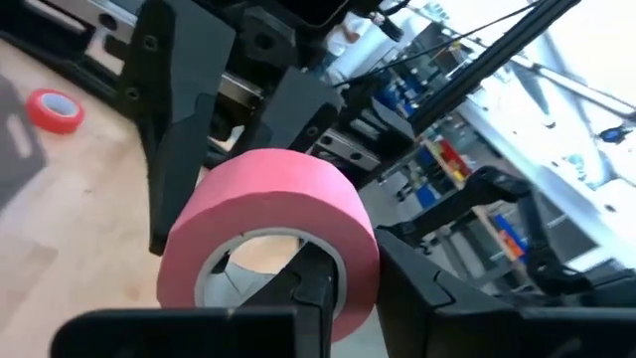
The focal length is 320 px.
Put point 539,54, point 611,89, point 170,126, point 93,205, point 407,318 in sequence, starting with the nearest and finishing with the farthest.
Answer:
point 407,318, point 170,126, point 93,205, point 611,89, point 539,54

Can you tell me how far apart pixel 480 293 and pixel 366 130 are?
12.6cm

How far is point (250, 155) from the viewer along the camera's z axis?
0.094 m

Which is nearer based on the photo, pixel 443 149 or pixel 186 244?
pixel 186 244

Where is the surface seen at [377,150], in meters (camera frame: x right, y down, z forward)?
(0.033, -0.018, 0.187)

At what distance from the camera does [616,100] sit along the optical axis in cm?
301.9

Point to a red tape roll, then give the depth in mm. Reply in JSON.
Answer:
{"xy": [55, 110], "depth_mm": 432}

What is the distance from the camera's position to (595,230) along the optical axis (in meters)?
3.858

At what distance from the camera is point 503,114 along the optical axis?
4586mm

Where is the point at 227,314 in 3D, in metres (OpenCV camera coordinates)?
(-0.010, 0.015, 0.036)

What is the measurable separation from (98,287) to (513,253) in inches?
137.36

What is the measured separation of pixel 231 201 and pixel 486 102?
5.446m

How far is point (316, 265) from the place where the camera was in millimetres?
77

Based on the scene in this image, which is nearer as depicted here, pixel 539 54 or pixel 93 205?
pixel 93 205

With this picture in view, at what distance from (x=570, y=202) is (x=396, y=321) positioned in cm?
510.1

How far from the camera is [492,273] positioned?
3300 millimetres

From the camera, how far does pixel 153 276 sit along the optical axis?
0.409 metres

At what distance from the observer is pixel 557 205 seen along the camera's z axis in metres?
4.149
